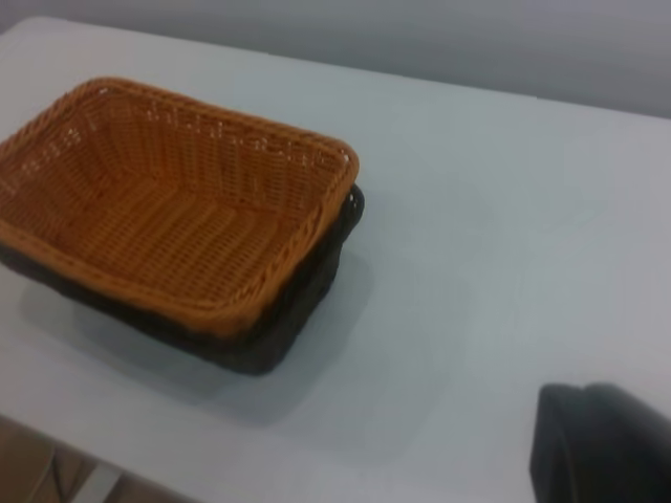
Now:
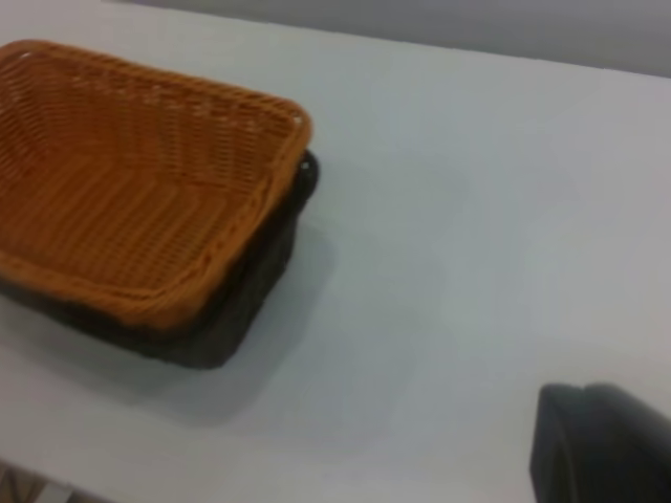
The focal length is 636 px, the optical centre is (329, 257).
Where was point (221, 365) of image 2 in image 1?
[269, 372]
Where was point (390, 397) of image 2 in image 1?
[422, 409]
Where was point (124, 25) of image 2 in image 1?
[186, 59]
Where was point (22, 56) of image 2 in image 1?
[100, 91]
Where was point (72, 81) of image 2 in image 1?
[145, 114]
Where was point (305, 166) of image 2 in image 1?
[351, 198]
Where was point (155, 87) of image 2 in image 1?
[219, 124]
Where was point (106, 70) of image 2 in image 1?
[175, 106]
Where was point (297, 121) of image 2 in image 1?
[345, 158]
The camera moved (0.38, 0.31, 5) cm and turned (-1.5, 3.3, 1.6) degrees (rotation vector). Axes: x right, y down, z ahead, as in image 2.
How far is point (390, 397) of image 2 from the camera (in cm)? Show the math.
In image 1: (422, 409)
Lens distortion: small
Without the rotation = (422, 409) rotated by (1.5, -3.3, -1.6) degrees = (388, 388)
Shift in y = 388 − 397 = -9 px, too small to triangulate
Estimated depth ≈ 47.4 cm
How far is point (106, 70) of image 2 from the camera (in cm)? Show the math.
In image 1: (175, 106)
Lens distortion: small
Without the rotation = (175, 106) rotated by (1.5, -3.3, -1.6) degrees = (130, 91)
Shift in x = 130 − 106 = 24 px
Pixels from centre = 130 − 329 = -199 px
Depth = (focal length × move right − pixels from centre × move ahead) / shift = (636 × 0.38 − (-199) × 5) / 24 = (241.68 − (-995)) / 24 = 1236.68 / 24 = 51.5 cm
